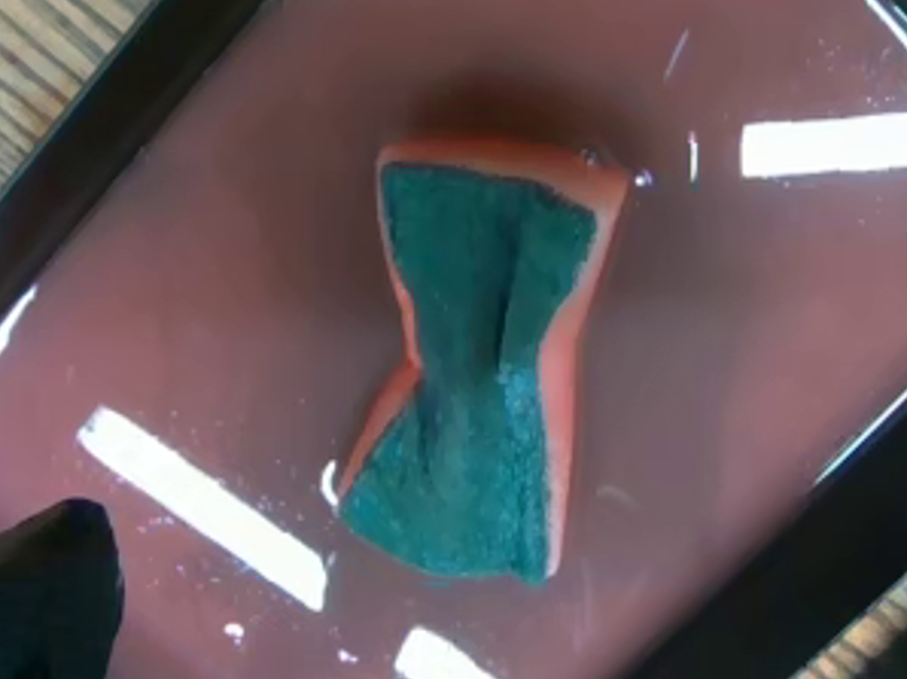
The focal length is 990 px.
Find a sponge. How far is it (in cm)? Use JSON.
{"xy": [482, 363], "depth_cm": 20.7}
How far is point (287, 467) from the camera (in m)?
0.240
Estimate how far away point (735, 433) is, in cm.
23.9
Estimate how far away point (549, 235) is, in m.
0.199
